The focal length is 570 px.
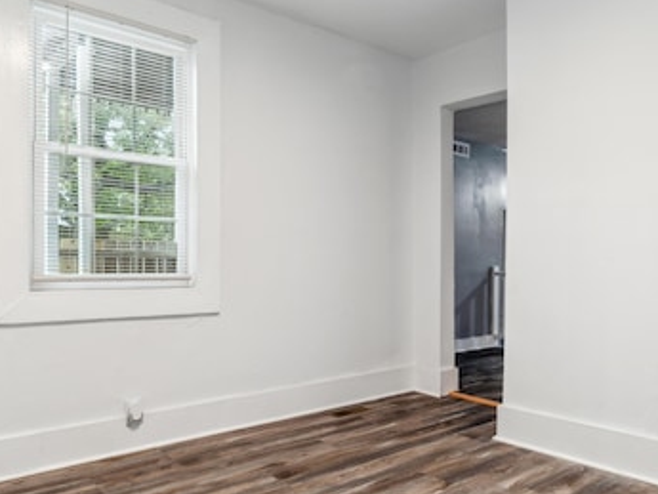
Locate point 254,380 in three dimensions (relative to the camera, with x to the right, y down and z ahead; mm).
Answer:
(-441, 822, 3590)

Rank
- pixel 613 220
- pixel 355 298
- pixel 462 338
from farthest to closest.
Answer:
pixel 462 338
pixel 355 298
pixel 613 220

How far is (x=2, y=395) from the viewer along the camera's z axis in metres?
2.77

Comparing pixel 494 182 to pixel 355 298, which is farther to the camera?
pixel 494 182

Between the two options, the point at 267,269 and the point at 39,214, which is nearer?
the point at 39,214

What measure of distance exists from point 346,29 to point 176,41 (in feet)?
3.93

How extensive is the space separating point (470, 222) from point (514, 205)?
3.46 meters

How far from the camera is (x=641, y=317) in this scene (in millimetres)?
2578

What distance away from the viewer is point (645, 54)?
8.51ft

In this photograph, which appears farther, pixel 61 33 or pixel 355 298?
pixel 355 298

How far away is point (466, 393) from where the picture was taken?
14.1ft

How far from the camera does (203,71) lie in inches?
134

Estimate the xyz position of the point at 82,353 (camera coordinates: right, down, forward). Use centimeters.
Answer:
(-120, 53, 299)

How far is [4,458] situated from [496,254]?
5504 millimetres

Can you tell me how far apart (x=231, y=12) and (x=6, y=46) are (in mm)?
1259

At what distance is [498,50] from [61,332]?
3.16 m

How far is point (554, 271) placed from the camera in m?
2.96

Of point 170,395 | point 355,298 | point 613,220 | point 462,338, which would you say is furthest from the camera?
point 462,338

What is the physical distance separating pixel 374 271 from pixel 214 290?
4.26 feet

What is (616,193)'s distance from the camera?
269cm

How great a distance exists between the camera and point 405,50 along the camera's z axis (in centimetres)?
431

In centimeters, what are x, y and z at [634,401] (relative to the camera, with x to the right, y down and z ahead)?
(146, 74, 260)

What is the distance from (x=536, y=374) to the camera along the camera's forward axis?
3.02 metres
